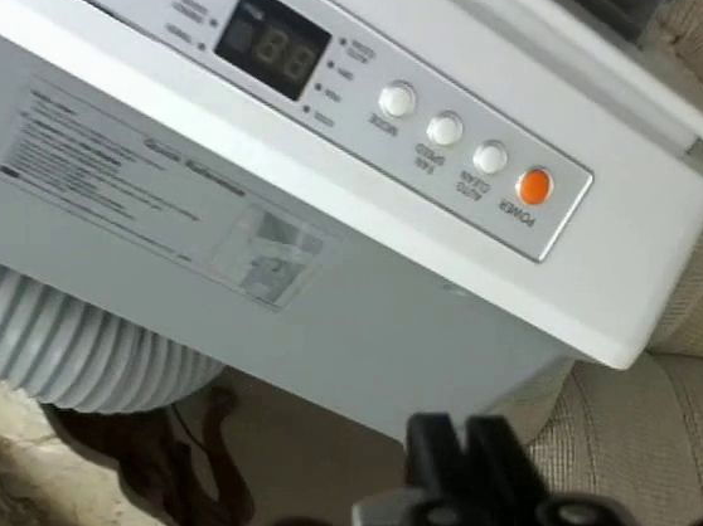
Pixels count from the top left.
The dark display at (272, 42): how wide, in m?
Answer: I'd say 0.039 meters.
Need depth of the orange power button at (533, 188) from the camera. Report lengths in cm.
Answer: Depth: 41.6 centimeters.
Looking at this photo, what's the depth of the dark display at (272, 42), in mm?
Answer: 367 millimeters.
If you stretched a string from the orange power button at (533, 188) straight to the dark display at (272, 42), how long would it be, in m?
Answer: Close to 0.135 meters.
